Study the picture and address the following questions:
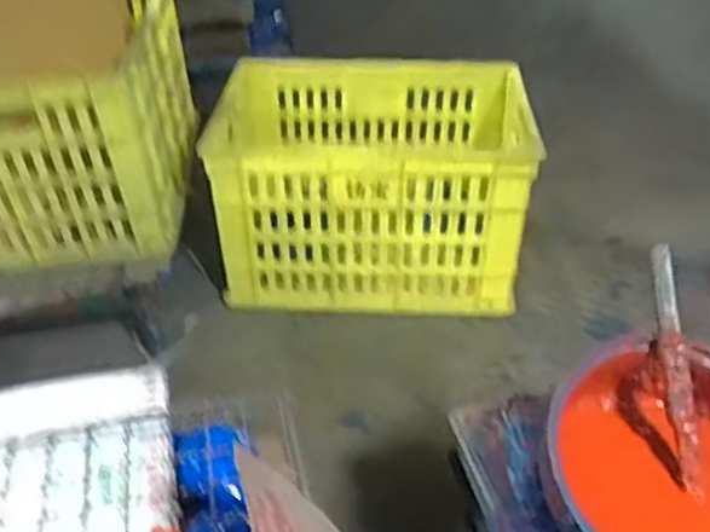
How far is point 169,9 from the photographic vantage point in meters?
1.276

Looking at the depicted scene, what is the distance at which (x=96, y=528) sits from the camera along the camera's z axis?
1.907ft

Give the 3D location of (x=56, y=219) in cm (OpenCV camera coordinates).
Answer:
(-45.9, -7.2, 107.5)

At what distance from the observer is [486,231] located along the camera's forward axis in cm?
115.4

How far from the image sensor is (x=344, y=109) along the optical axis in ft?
4.479

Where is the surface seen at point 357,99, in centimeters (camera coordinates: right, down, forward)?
(0.4, -31.4, 134.7)

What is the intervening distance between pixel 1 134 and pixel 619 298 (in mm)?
1107

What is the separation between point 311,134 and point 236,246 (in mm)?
336

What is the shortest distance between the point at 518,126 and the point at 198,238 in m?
0.613

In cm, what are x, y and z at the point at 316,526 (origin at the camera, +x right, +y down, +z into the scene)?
(-3.1, 20.8, 56.8)

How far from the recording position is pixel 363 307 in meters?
1.262

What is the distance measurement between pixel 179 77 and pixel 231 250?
37.2 cm

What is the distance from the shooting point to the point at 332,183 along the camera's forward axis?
3.630 feet

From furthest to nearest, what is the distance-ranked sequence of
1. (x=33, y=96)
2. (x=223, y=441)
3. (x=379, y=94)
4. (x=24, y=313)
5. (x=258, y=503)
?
(x=379, y=94) > (x=24, y=313) > (x=33, y=96) > (x=223, y=441) > (x=258, y=503)

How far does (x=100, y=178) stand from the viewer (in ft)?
3.399

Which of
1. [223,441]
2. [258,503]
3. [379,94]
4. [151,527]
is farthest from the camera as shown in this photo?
[379,94]

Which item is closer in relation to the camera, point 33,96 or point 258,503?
point 258,503

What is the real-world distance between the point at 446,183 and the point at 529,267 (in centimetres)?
24.0

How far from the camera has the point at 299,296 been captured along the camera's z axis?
4.088 feet

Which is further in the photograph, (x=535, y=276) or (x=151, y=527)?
(x=535, y=276)

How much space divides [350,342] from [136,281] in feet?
1.236

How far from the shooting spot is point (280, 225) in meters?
1.168

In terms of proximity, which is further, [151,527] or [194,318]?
[194,318]
